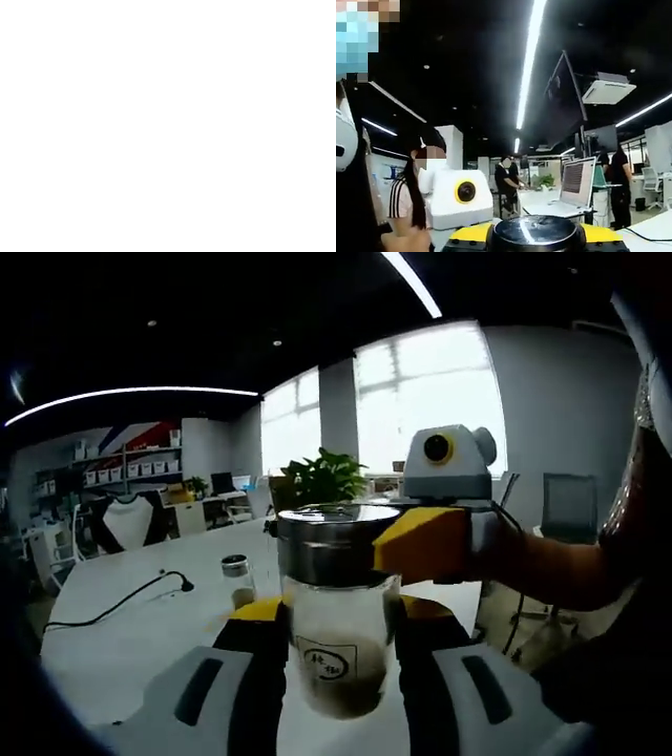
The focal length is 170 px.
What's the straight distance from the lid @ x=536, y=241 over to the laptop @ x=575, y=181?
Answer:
~0.86 metres.
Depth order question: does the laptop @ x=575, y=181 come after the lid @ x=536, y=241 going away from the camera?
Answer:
Yep.
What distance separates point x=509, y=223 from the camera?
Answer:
~0.10 metres.
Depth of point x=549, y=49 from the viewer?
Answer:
~2.47 metres.
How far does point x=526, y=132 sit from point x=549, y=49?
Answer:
~3.61 metres.
